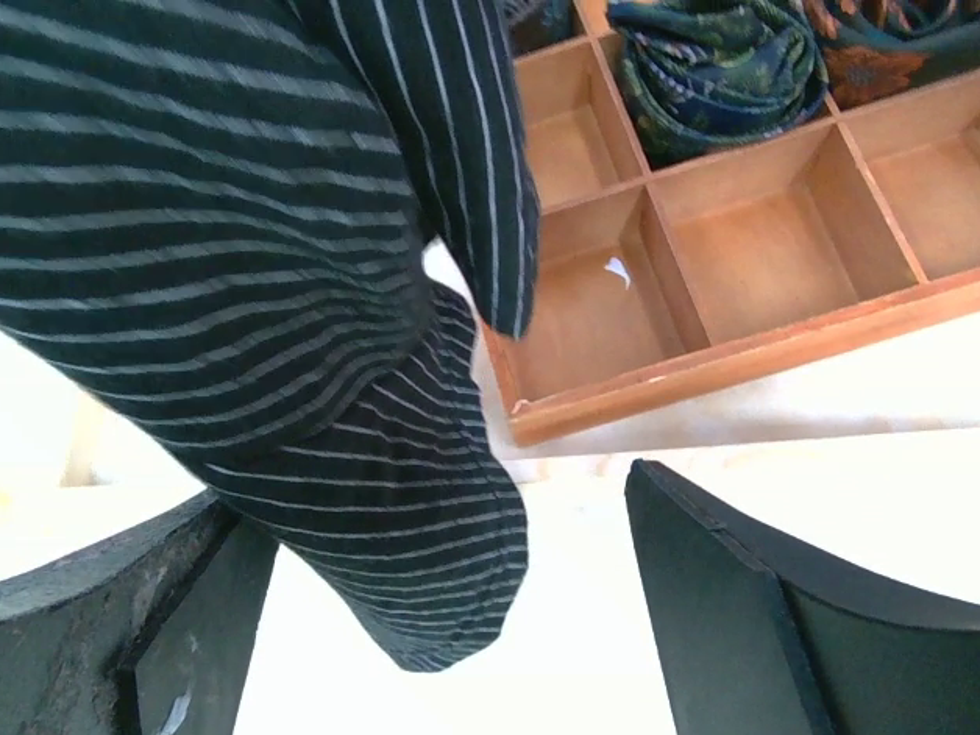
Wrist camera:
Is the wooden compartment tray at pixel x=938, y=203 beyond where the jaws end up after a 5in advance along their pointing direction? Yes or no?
Yes.

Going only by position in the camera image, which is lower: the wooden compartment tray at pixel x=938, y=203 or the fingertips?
The fingertips.

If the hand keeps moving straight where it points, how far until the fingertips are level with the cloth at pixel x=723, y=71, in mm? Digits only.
194

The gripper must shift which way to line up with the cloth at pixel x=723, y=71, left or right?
right

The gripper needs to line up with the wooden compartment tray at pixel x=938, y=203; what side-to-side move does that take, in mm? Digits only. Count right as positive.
222

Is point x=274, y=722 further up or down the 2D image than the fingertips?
Down.

